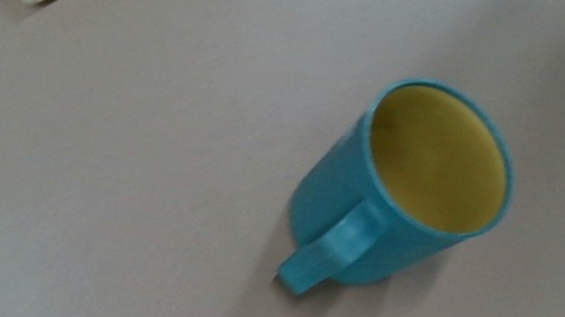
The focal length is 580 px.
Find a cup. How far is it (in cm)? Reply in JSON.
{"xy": [416, 180], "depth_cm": 31.8}
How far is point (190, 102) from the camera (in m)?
0.34
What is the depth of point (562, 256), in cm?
40.5
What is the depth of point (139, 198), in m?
0.31
